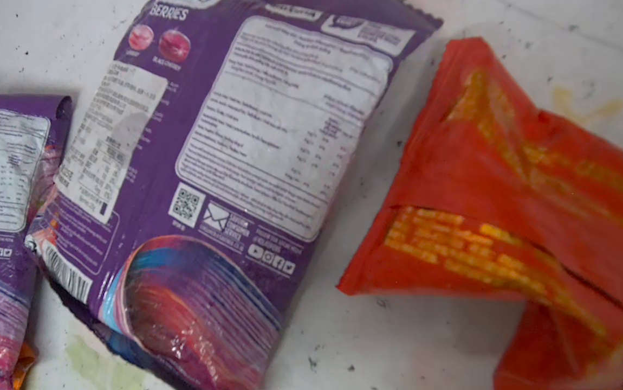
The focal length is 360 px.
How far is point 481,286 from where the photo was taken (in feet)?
0.283

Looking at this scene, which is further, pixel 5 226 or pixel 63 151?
pixel 63 151

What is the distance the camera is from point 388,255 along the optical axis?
105 mm

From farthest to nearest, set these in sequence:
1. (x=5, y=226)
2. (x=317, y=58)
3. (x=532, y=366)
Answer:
(x=5, y=226)
(x=317, y=58)
(x=532, y=366)

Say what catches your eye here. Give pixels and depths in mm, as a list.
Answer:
- red-orange packet (546,231): 89 mm

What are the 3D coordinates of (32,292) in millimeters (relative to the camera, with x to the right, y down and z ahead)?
(-148, 48, 172)

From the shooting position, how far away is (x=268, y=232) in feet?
0.399

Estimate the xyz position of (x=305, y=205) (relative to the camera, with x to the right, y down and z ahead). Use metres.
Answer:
(-0.003, 0.004, 0.122)

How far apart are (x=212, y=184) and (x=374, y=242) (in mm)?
58

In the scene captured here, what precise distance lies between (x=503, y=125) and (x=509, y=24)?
1.82 inches

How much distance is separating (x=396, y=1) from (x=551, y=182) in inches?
3.31

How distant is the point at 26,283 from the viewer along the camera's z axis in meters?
0.168

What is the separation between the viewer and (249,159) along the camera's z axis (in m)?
0.125

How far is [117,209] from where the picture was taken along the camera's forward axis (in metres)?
0.137

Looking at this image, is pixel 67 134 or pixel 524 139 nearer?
pixel 524 139

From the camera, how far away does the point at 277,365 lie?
0.140 meters

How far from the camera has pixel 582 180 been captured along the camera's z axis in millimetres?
111

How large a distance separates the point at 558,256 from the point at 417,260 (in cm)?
2.9
